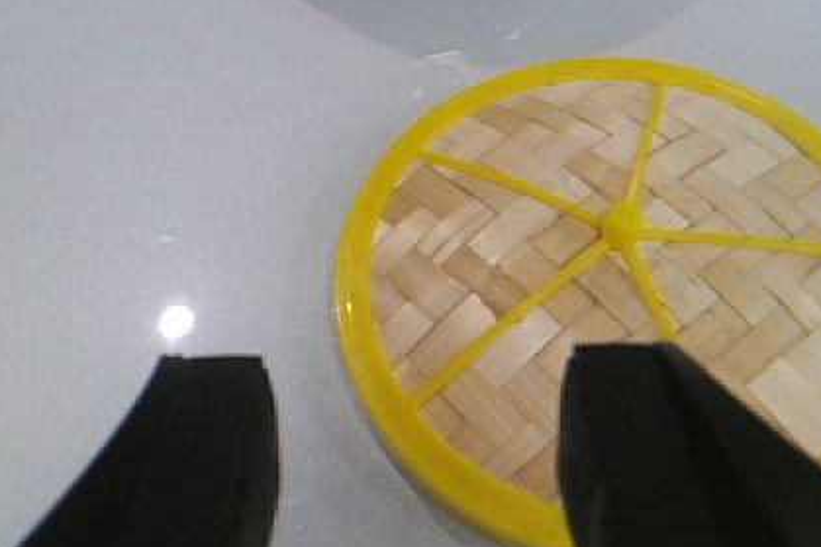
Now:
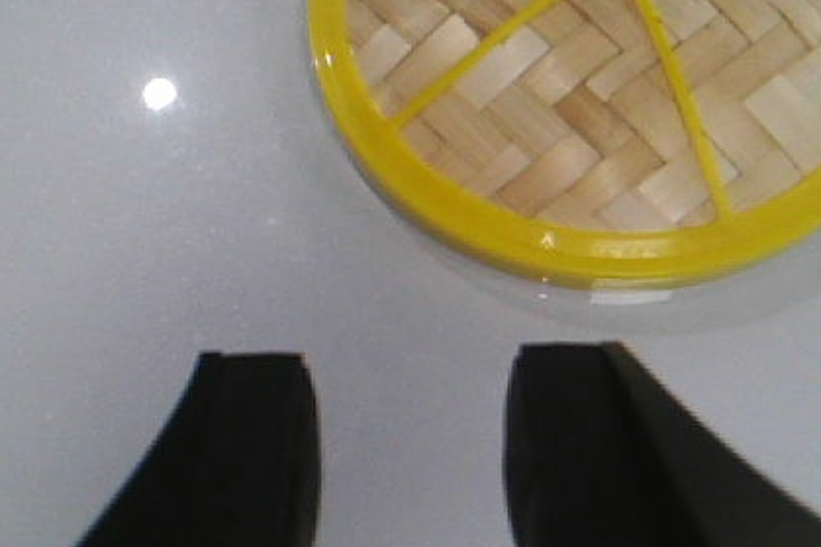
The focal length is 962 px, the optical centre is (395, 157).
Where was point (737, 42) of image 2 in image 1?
[738, 326]
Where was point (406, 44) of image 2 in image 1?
[428, 321]
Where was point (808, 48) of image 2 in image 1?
[805, 332]
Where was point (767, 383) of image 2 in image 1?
out of view
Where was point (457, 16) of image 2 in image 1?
[474, 296]
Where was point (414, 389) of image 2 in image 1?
out of view
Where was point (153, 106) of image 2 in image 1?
hidden
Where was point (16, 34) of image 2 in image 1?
[62, 304]
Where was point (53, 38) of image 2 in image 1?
[97, 308]
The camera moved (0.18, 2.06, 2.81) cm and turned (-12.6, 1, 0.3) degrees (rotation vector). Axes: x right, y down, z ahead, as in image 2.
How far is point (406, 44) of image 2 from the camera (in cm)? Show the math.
Match in image 1: (428, 321)
Lens distortion: small
With the camera's turn undone = (428, 321) rotated by (12.6, -1, -0.3) degrees = (411, 108)
Disparity in y = 108 - 44 = 64 px
Pixels from centre = 108 - 157 = -49 px
Depth = (focal length * move down - pixels from centre * move ahead) / disparity = (962 * 2.06 - (-49) * 2.81) / 64 = (1981.72 - (-137.69)) / 64 = 2119.41 / 64 = 33.1 cm
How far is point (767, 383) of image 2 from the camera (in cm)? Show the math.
Match in image 1: out of view, so can't triangulate
Estimated depth: about 31.0 cm
